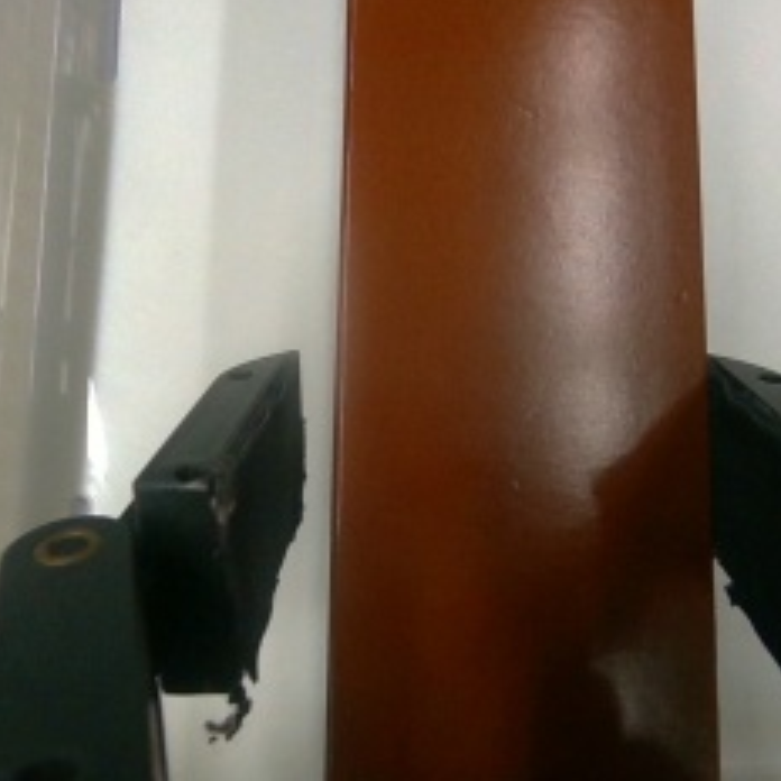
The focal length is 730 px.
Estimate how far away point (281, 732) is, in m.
0.132
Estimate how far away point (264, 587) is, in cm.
7.9
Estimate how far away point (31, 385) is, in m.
0.127
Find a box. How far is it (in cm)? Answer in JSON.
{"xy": [520, 227], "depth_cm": 8.3}
